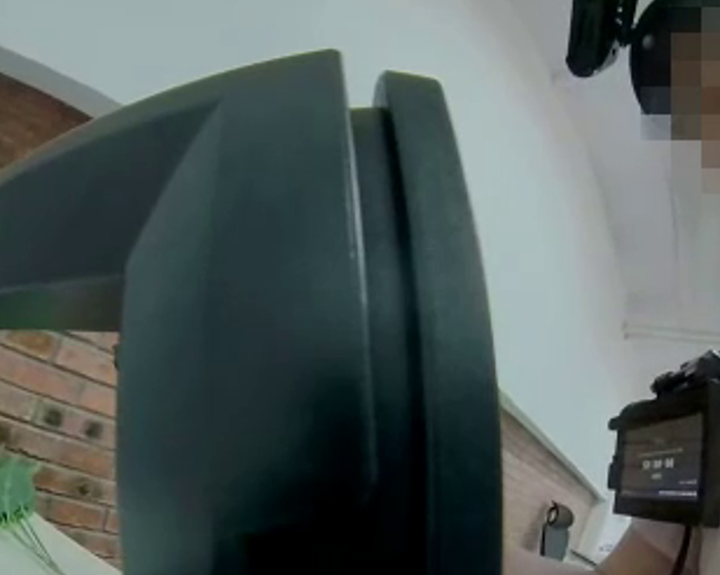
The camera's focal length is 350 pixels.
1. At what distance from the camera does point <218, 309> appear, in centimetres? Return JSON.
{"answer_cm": 6.4}
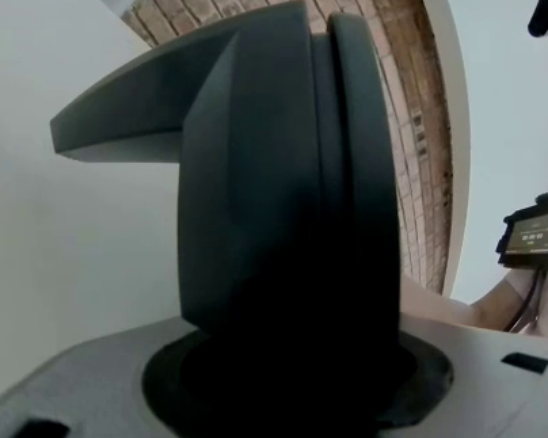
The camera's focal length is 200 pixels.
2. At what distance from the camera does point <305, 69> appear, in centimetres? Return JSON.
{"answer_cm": 7.2}
